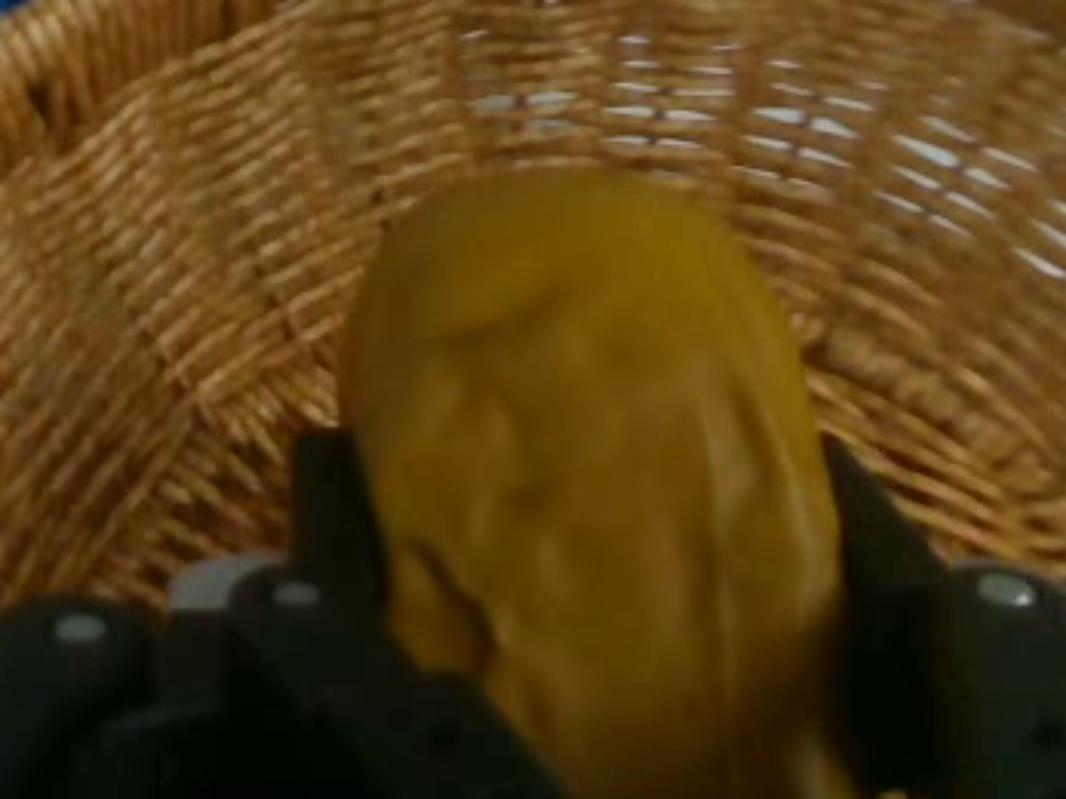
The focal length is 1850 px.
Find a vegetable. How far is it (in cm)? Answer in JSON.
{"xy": [600, 468], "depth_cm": 15.5}
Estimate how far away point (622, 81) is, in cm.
27.9
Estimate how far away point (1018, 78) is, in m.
0.264
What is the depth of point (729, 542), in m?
0.152
